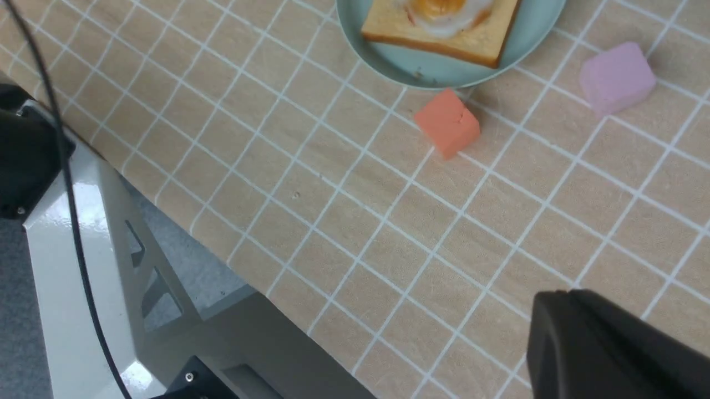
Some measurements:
The orange-red block is how far from the camera, in centimeters? Leave out the unit.
=> 38.4
Not the length, the width: how wide is the orange-red block, in centimeters? Leave out the unit.
=> 3.6
